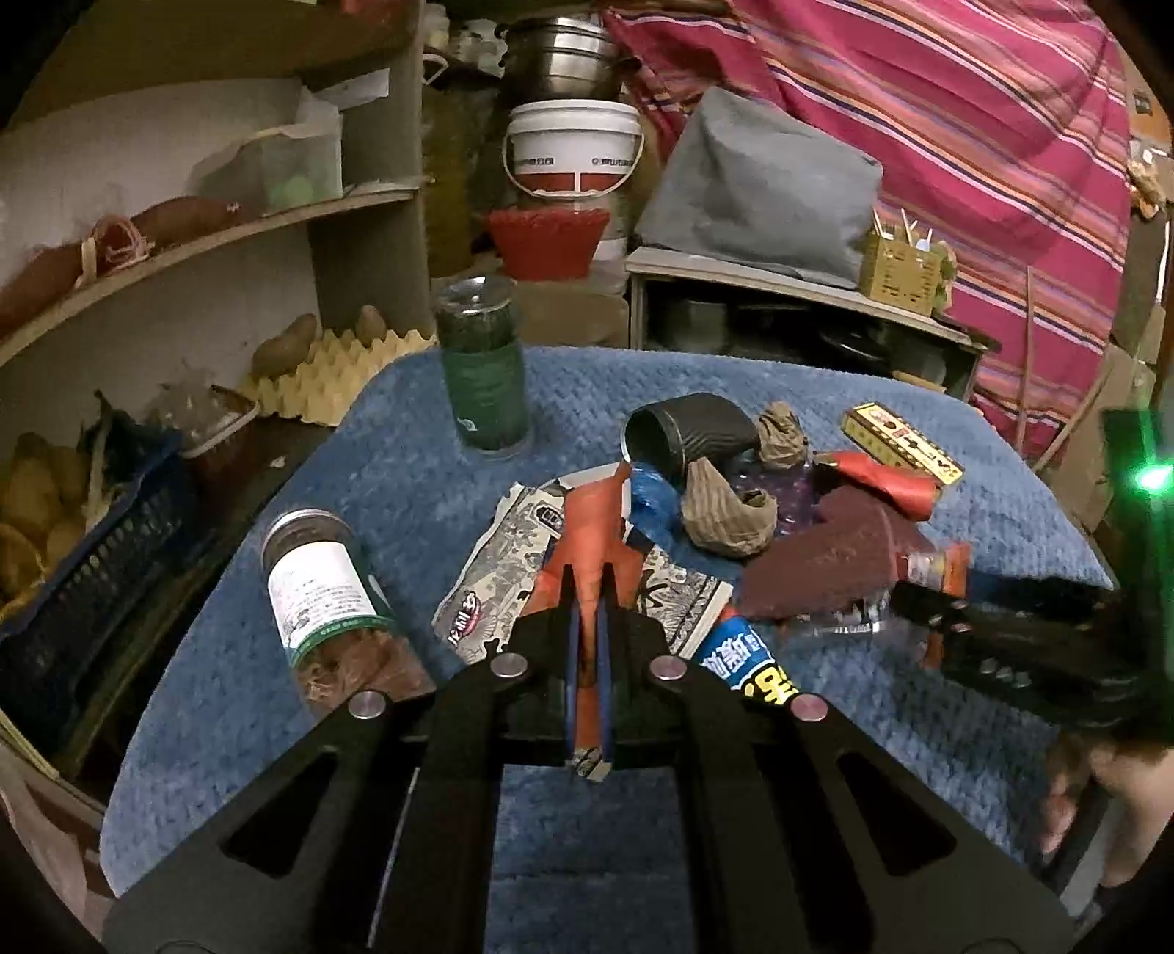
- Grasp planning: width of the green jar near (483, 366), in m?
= 0.053
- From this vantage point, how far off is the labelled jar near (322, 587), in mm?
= 164
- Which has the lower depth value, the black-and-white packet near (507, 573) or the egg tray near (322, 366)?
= black-and-white packet
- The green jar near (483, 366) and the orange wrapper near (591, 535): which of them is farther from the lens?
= green jar
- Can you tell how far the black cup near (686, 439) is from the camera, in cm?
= 27.6
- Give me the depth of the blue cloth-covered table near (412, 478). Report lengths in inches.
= 12.1
